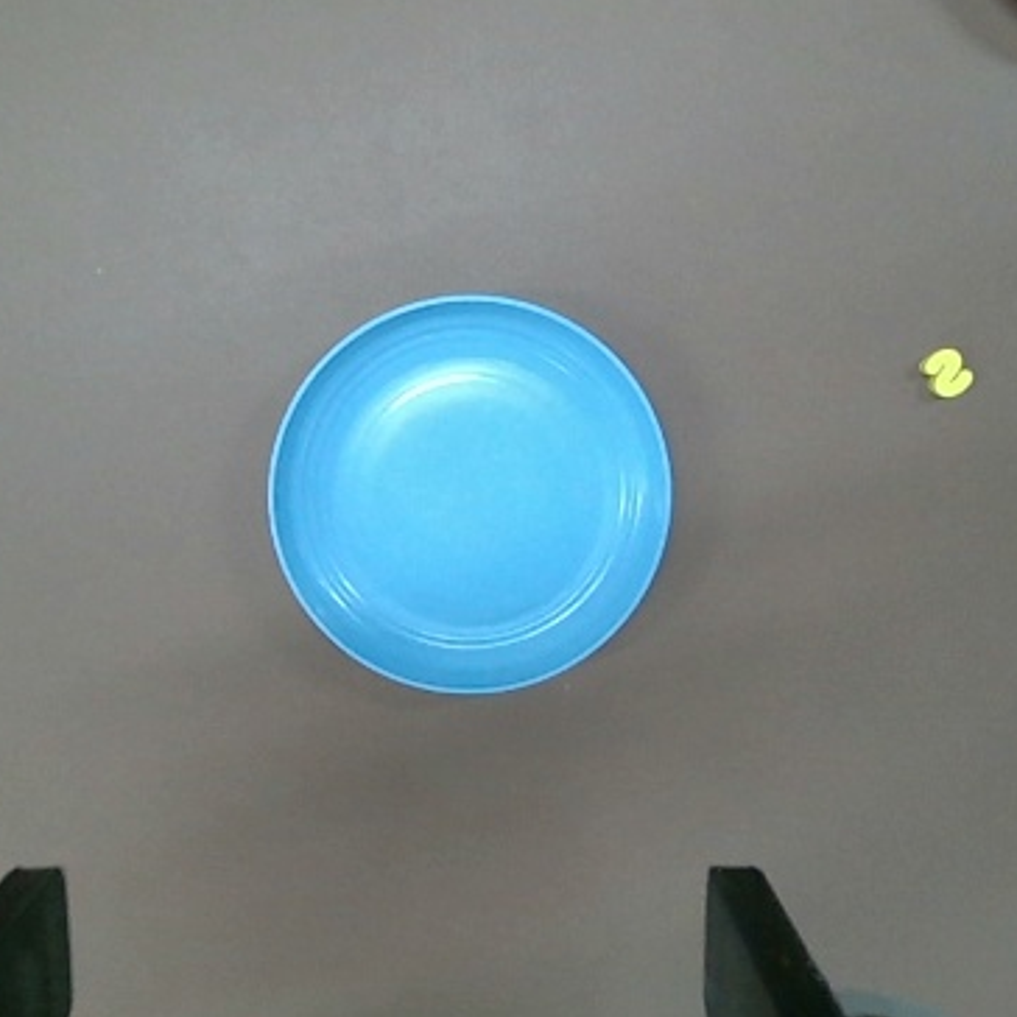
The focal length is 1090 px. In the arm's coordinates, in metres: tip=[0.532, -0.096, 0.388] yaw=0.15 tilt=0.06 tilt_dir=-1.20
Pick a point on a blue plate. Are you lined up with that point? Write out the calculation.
Blue plate: pixel (470, 481)
Where the gripper would land: (428, 492)
Gap right in the image: about 0.021 m
Gap up in the image: about 0.005 m
Image right, in the arm's axes = (cos(yaw), sin(yaw)) = (cos(0.15), sin(0.15)) = (0.989, 0.149)
Image up, in the arm's axes = (-sin(yaw), cos(yaw)) = (-0.149, 0.989)
Move = gap right * image right + gap up * image up = 0.021 * (0.989, 0.149) + 0.005 * (-0.149, 0.989) = (0.020, 0.008) m
Target = tip + move = (0.532, -0.096) + (0.020, 0.008) = (0.552, -0.088) m
Length of the move = sqrt(0.020^2 + 0.008^2) = 0.022 m
Lined up (within 0.02 m)? 0.022 >= 0.02, so no
